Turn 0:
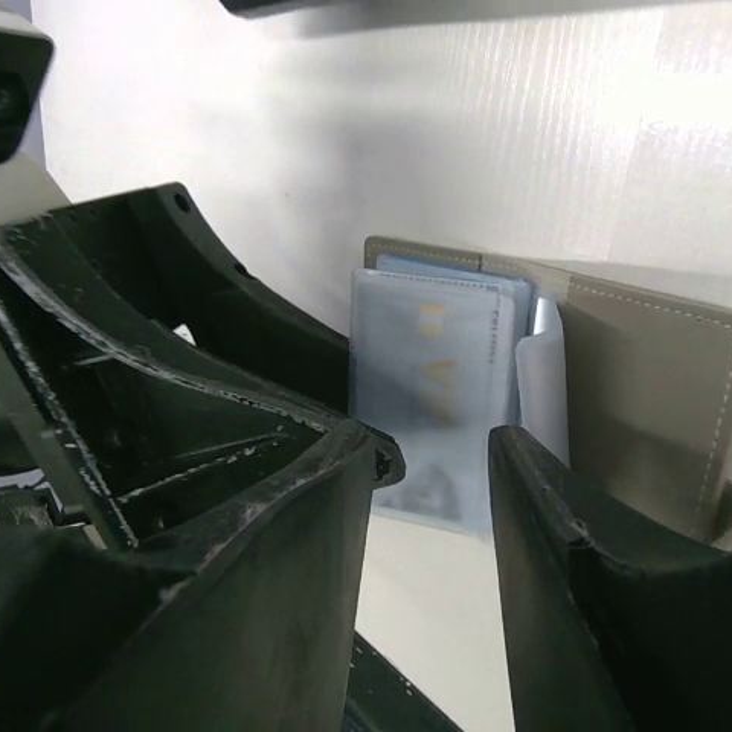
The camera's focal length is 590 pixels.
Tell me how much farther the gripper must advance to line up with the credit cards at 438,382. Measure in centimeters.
4.4 cm
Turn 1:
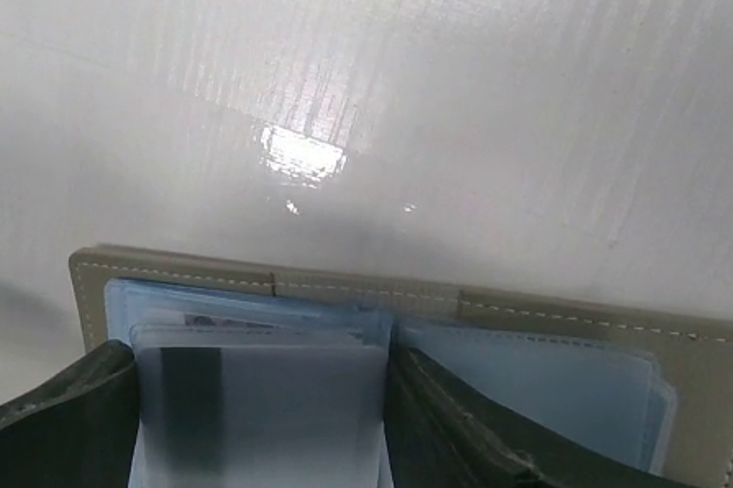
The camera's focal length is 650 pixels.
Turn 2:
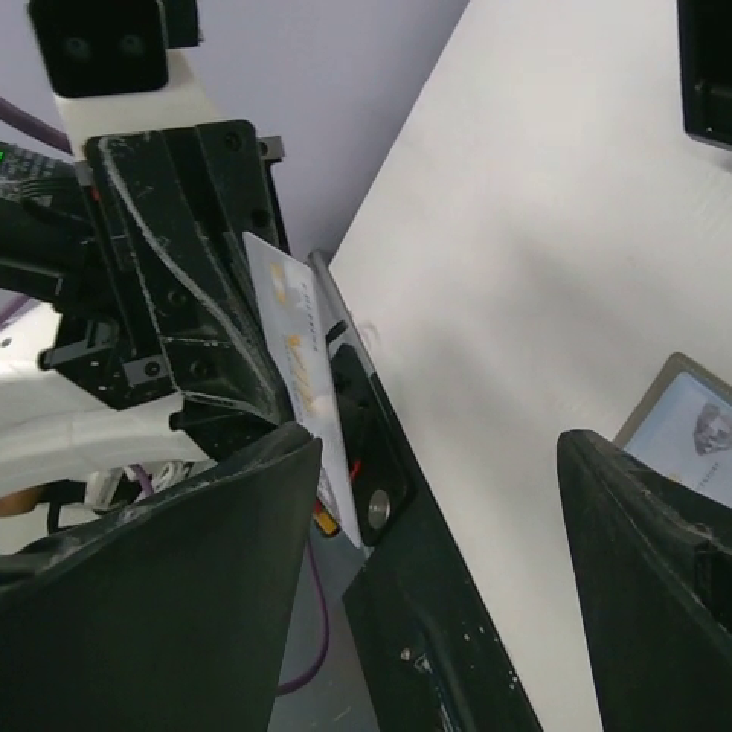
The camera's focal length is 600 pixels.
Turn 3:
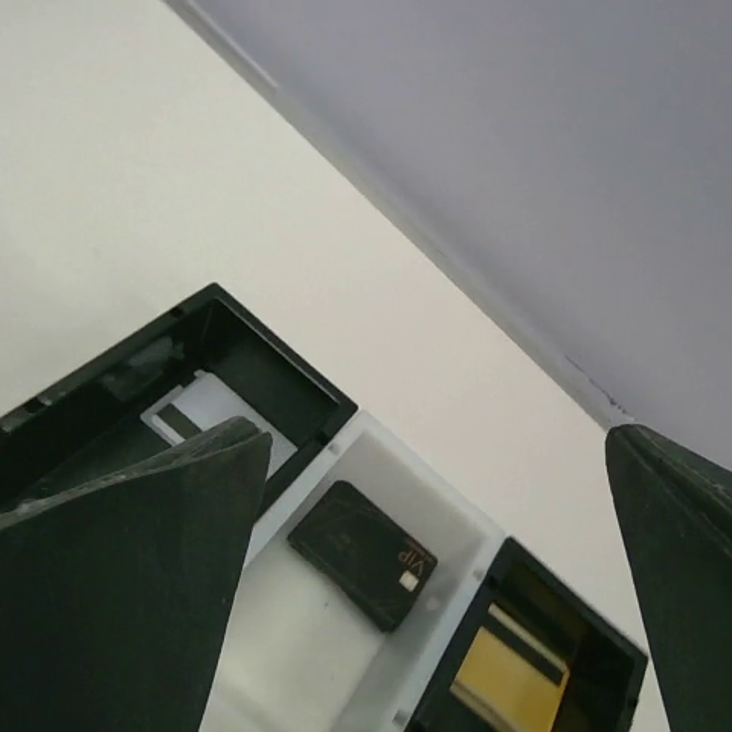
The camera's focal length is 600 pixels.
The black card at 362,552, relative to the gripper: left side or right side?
Left
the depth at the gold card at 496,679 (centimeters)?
38.3 cm
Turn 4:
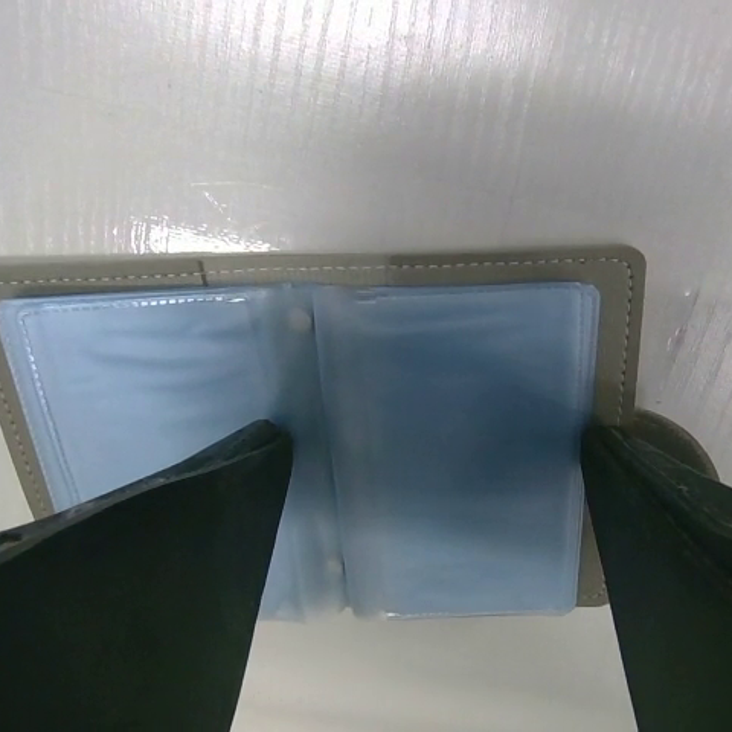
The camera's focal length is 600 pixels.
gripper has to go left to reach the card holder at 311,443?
Yep
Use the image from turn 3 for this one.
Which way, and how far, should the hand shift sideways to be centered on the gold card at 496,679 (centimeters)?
Right by 3.5 cm
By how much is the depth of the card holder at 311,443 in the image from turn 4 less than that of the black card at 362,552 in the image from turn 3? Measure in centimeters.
23.6 cm
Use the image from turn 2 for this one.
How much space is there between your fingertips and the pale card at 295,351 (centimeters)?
4.9 cm
